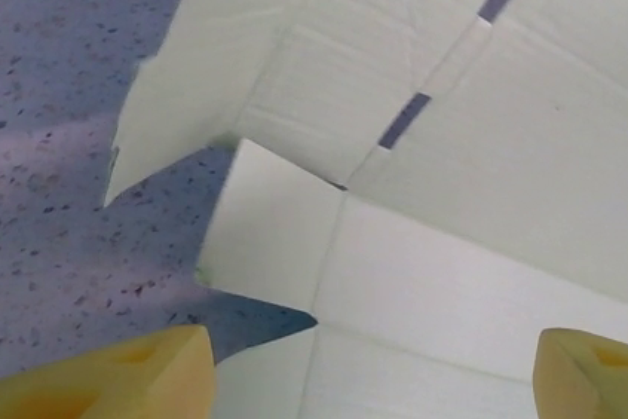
### Estimate how far from the lens the card located at <514, 235> is. Measure in inches.
About 7.8 inches.

### How far is the card located at <514, 235> laterally from where the fingertips are (inches)?
1.9 inches right.

